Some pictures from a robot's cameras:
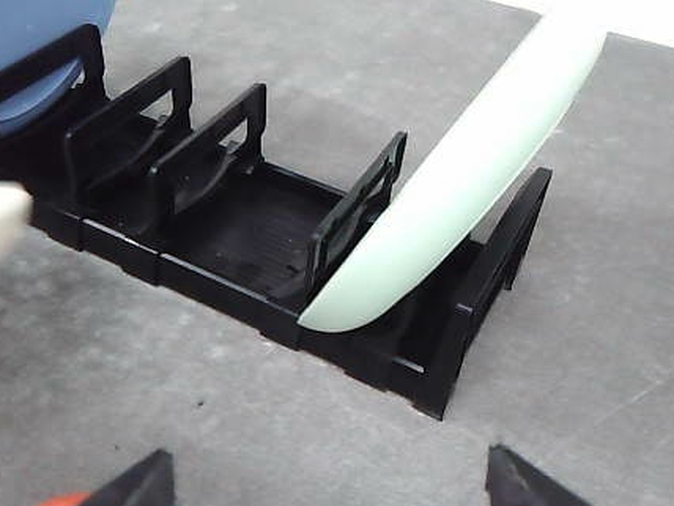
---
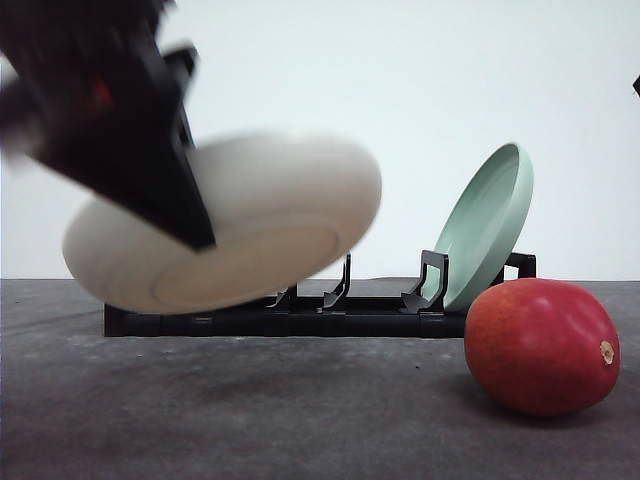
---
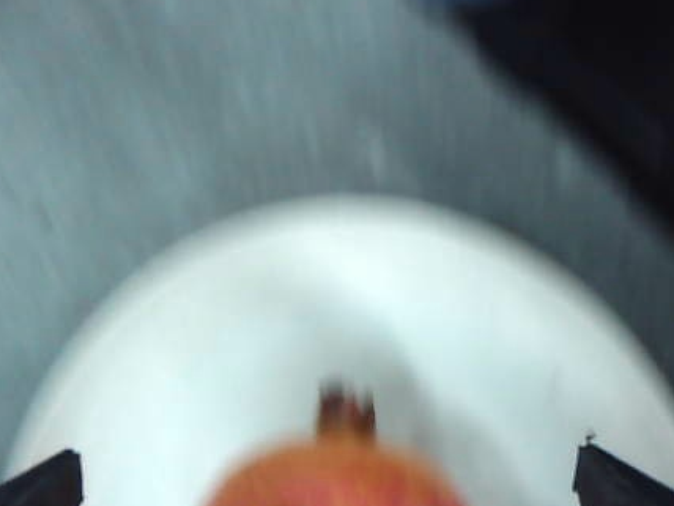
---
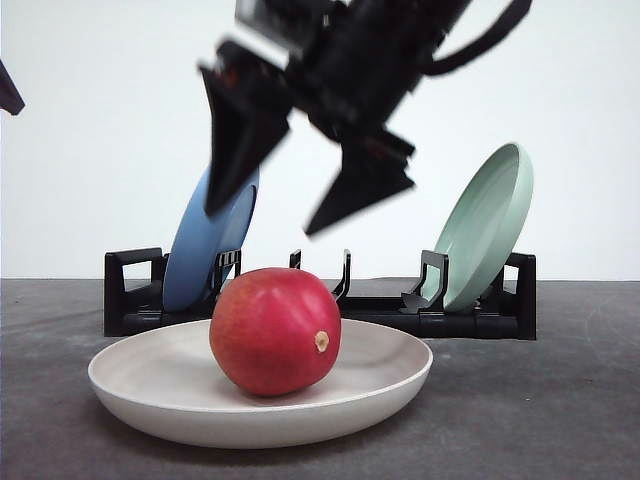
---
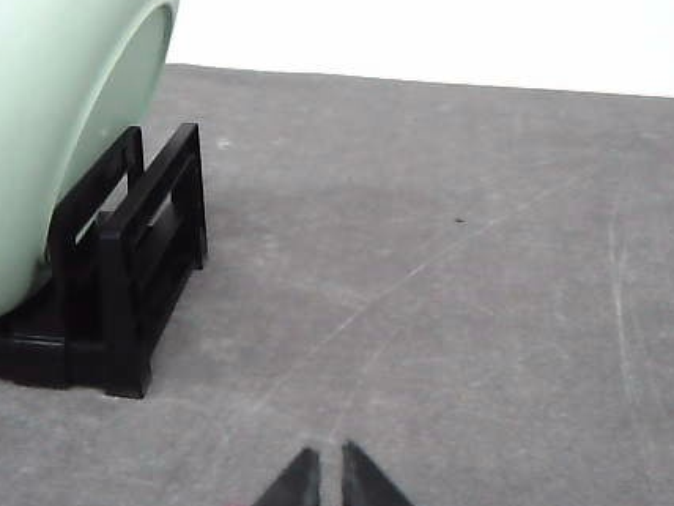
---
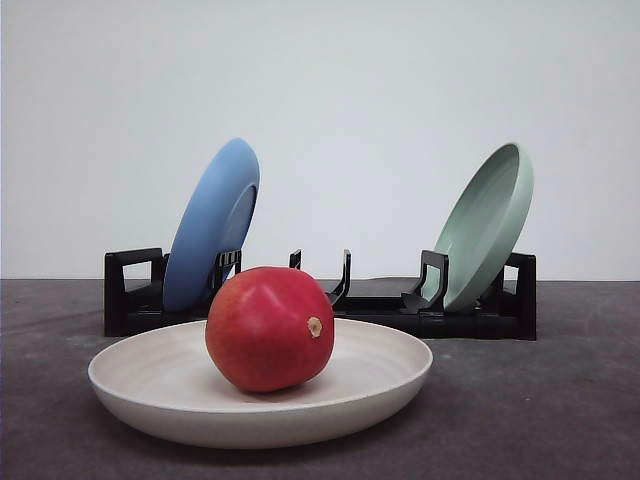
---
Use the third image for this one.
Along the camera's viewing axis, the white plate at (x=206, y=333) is twenty-three centimetres out.
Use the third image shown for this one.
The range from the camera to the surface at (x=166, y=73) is twenty-eight centimetres.
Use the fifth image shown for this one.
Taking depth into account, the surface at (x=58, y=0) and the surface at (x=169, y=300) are sixteen centimetres apart.
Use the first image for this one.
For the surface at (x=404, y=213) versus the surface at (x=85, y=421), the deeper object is the surface at (x=85, y=421).
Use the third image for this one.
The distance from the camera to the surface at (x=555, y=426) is twenty-one centimetres.
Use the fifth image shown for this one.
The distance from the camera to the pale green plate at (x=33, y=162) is twenty-three centimetres.
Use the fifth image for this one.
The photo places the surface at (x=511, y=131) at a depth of fifty-nine centimetres.
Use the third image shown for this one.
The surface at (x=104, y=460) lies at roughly twenty-two centimetres from the camera.
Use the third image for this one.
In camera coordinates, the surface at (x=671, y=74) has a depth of twenty-three centimetres.
